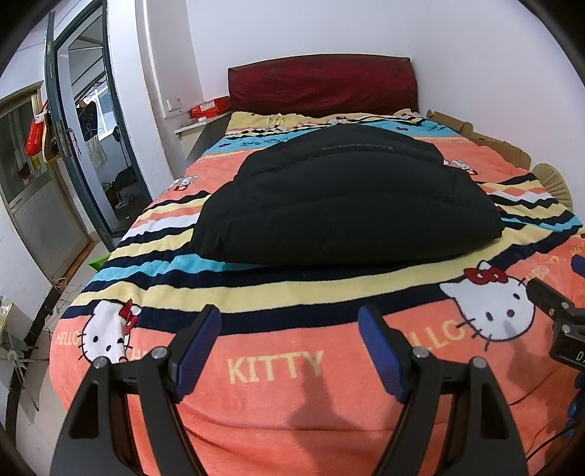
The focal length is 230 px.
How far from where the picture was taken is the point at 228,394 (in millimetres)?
180

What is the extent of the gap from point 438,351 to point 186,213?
577 mm

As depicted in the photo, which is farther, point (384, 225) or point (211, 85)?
point (211, 85)

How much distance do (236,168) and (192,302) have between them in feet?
1.964

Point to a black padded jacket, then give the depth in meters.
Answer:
(344, 198), 0.268 meters

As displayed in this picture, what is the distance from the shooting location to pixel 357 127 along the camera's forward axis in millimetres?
383

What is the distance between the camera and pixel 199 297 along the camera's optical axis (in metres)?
0.294

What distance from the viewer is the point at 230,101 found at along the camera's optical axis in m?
1.432

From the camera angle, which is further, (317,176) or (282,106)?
(282,106)

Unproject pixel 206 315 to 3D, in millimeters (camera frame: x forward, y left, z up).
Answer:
(96, 38, -32)

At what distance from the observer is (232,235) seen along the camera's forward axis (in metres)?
0.280

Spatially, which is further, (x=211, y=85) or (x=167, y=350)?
(x=211, y=85)

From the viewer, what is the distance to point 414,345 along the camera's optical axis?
17.7 cm

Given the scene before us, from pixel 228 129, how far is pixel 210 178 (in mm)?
952

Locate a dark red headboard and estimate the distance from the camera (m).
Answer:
(322, 84), 1.322 m

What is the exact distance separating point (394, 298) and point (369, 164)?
0.176m

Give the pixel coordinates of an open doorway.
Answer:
(95,147)

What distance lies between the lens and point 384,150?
30.4 cm

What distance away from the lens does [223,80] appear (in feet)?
4.684

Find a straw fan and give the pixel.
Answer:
(552, 183)

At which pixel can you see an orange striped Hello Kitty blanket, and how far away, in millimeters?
[278,366], 192 millimeters

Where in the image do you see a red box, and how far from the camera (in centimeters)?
(208, 108), 133.1 centimeters

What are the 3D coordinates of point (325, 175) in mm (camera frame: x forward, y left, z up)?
(281, -46, 93)
